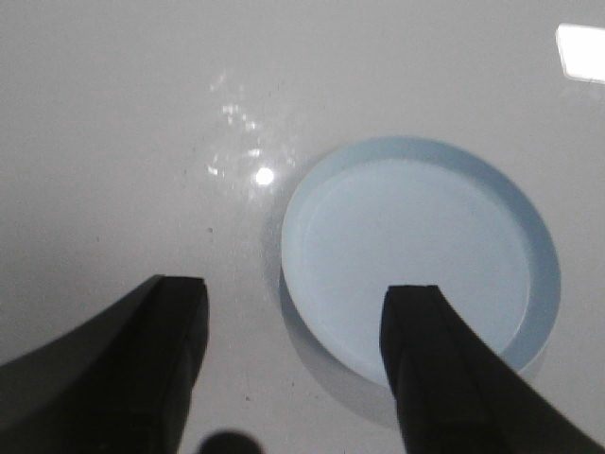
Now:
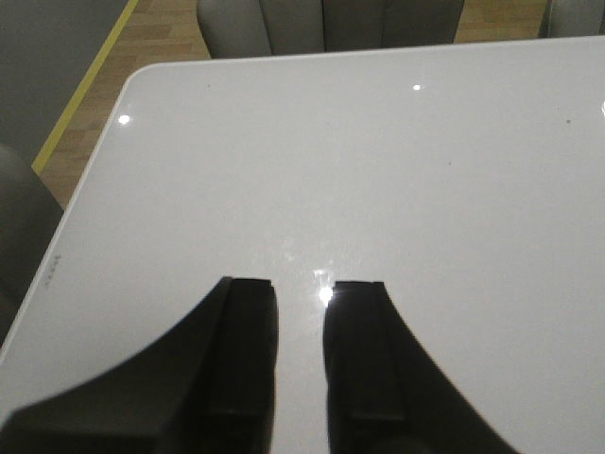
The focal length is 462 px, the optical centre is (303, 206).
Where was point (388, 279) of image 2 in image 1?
[358, 49]
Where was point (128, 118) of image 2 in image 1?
out of view
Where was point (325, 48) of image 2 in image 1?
out of view
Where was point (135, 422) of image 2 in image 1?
on the gripper
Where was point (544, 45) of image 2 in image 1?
out of view
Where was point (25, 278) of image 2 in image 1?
out of view
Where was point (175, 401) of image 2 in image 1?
on the gripper
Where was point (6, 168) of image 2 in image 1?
out of view
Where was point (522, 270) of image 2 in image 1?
[501, 58]
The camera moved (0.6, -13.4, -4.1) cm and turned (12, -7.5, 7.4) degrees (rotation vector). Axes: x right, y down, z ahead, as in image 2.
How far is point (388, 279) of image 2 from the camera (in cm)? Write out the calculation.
In image 1: (358, 49)
Lens distortion: small
With the camera's turn undone = (358, 49) rotated by (-12, 7.5, -7.4) degrees = (402, 140)
Parallax in y = 140 − 279 = -139 px
Pixels from centre = 140 − 206 = -66 px
Depth = (focal length × move down − pixels from centre × move ahead) / parallax = (462 × (-13.4) − (-66) × (-4.1)) / (-139) = (-6190.8 − 270.6) / (-139) = -6461.4 / (-139) = 46.5 cm
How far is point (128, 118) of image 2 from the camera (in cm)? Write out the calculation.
In image 1: out of view, so can't triangulate
Estimated depth ≈ 68.1 cm
